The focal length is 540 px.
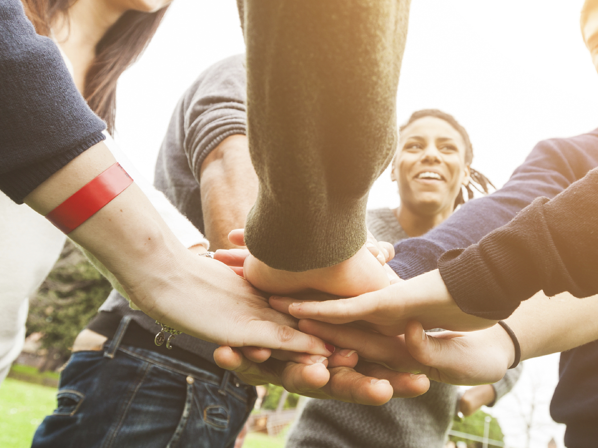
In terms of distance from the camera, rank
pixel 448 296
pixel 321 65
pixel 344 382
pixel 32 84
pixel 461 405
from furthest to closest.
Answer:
1. pixel 461 405
2. pixel 344 382
3. pixel 448 296
4. pixel 32 84
5. pixel 321 65

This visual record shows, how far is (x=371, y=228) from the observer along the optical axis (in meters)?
3.54

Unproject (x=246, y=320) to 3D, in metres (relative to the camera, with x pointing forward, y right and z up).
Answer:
(1.69, -0.15, -0.28)

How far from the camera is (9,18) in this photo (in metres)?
1.10

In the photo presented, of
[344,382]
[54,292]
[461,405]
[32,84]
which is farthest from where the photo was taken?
[54,292]

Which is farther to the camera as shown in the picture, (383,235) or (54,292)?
(54,292)

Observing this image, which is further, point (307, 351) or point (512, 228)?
point (307, 351)

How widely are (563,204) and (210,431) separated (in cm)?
155

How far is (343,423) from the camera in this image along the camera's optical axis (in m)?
2.66

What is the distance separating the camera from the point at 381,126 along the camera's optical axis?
3.21 ft

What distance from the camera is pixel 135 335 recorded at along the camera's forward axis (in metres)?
2.17

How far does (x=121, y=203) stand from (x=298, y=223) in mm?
470

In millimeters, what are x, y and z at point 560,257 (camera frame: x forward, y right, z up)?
(1102, 558, -71)

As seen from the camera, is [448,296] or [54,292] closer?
[448,296]

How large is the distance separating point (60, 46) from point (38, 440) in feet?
4.82

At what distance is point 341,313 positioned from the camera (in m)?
1.57

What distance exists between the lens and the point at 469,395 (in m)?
3.35

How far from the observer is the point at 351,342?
5.69ft

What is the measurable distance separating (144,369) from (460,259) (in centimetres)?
130

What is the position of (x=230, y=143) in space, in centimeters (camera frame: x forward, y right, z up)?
(208, -25, 31)

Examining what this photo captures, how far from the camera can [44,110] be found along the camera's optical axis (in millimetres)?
1133

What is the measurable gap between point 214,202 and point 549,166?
1384 millimetres

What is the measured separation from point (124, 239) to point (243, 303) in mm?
455
